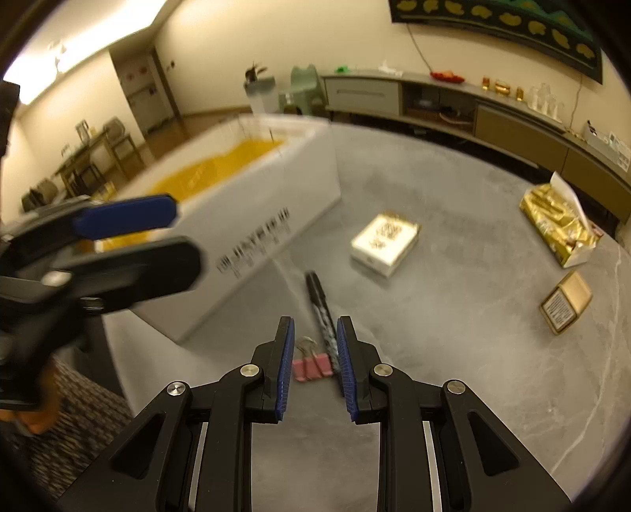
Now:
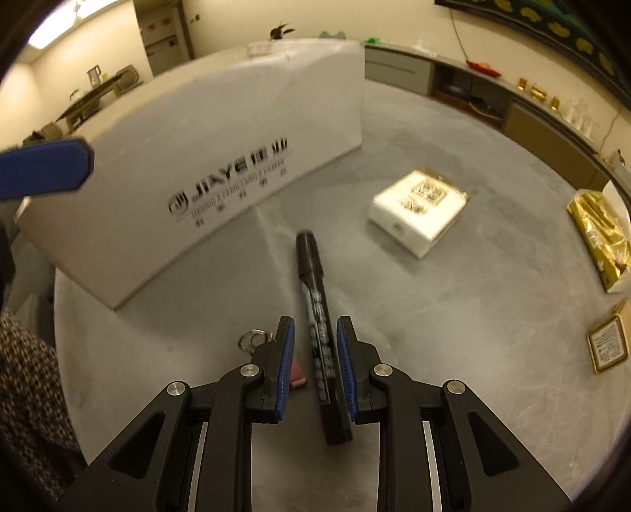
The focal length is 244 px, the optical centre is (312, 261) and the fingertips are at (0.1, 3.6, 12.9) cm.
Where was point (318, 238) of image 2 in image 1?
[319, 274]
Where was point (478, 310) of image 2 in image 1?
[433, 303]
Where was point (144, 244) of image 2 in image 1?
[202, 294]
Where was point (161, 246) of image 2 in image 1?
[213, 294]
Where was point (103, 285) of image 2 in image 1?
[168, 324]
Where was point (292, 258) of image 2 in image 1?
[304, 291]
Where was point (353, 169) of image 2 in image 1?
[337, 218]
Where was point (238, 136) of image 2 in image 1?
[256, 213]
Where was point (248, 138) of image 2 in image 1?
[263, 213]
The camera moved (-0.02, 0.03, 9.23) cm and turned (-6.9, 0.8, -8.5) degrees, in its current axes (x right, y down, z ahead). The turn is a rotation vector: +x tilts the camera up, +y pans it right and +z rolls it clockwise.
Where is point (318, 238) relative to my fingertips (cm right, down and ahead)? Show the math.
Same point in image 1: (319, 274)
Lens distortion: small
Without the rotation = (319, 274) rotated by (6.9, -0.8, 8.5) degrees = (316, 245)
Shift in y = 245 - 238 = 7 px, too small to triangulate
Estimated depth ≈ 18.0 cm
Right of the camera = (x - centre x) * depth / focal length = (318 - 312) * 18.0 / 244 = 0.4 cm
Down from the camera = (y - centre y) * depth / focal length = (238 - 261) * 18.0 / 244 = -1.7 cm
From the fingertips = (right, down, depth) - fingertips = (0.4, -1.7, 18.0) - (0.1, 3.6, 12.9) = (0.3, -5.3, 5.1) cm
Would the fingertips close on that exact spot? no
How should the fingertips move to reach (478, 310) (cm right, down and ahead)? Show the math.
Same point in image 1: (433, 303)
Lens distortion: too large to triangulate
Estimated depth ≈ 13.6 cm
Right of the camera ≈ 11.4 cm
Down from the camera ≈ 3.4 cm
From the fingertips = (right, down, depth) - fingertips = (11.4, 3.4, 13.6) - (0.1, 3.6, 12.9) = (11.3, -0.2, 0.7) cm
Would the fingertips close on that exact spot? no
